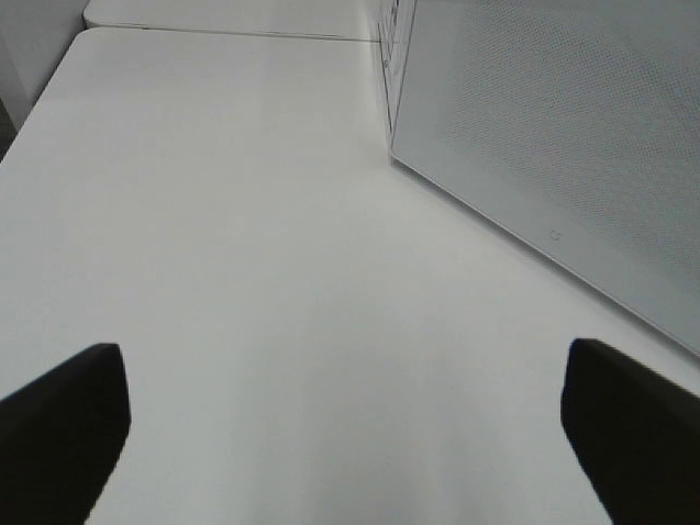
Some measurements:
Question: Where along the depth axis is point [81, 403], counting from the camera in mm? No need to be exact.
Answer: about 101 mm

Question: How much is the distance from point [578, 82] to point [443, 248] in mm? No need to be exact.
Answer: about 168 mm

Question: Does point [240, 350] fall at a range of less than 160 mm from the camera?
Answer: no

